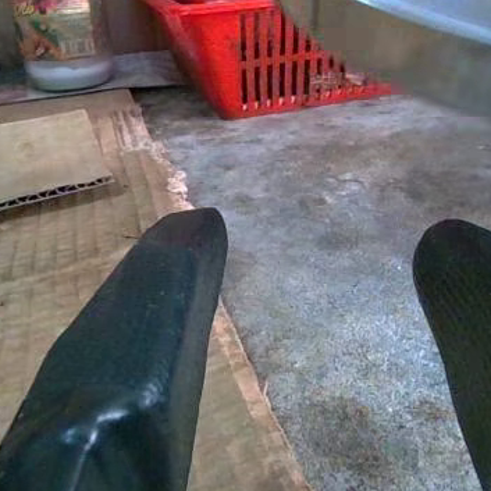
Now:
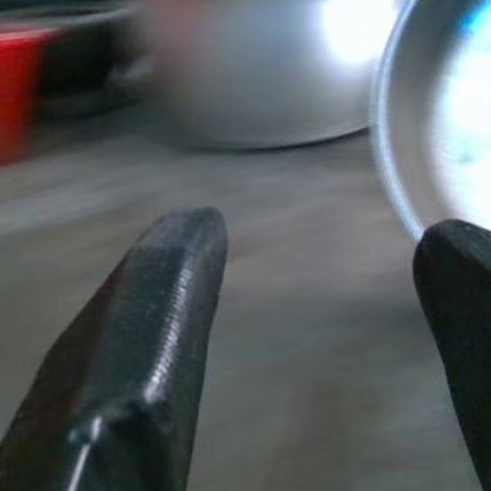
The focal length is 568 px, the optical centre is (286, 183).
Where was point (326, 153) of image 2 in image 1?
out of view
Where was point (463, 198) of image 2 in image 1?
out of view
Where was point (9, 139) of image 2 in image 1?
hidden
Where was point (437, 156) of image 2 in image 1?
out of view
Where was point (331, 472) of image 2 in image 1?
out of view
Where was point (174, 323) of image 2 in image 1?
on the gripper
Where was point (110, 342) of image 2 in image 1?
on the gripper
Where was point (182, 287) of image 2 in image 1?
on the gripper
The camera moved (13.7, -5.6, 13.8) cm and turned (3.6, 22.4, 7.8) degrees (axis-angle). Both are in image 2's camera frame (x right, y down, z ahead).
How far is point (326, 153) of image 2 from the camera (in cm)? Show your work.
Same point in image 1: out of view, so can't triangulate
Depth ≈ 38.1 cm
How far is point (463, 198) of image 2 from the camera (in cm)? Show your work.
Same point in image 1: out of view, so can't triangulate
Depth ≈ 18.9 cm
